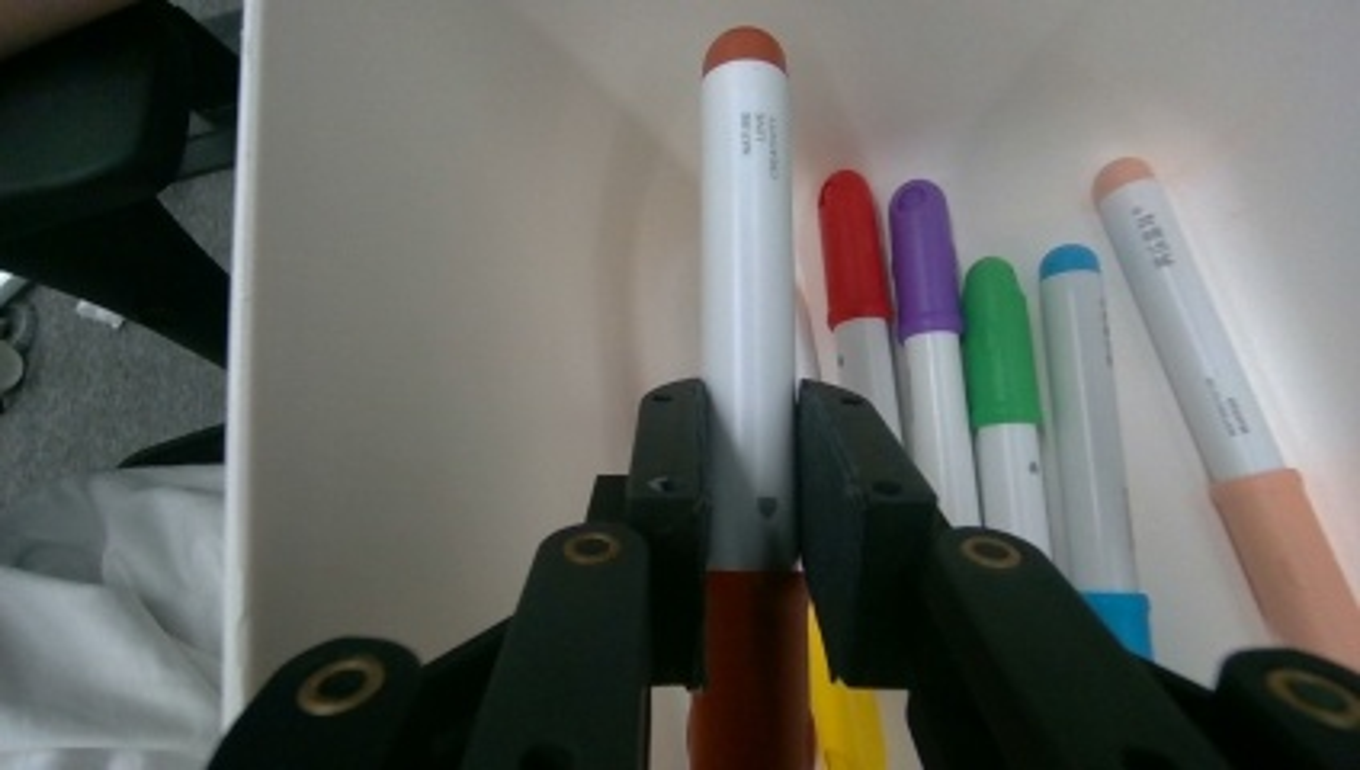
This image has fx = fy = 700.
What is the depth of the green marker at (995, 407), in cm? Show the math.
True span ≈ 1.7 cm
Edge pixels: (969, 411), (1039, 403)
Span in pixels = √((1039 − 969)² + (411 − 403)²) = 70 px
Distance from the camera = focal length × true span / span in pixels = 700 × 1.7 / 70 = 17.0 cm
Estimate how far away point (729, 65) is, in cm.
11.3
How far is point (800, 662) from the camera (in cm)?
8.9
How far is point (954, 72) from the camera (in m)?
0.174
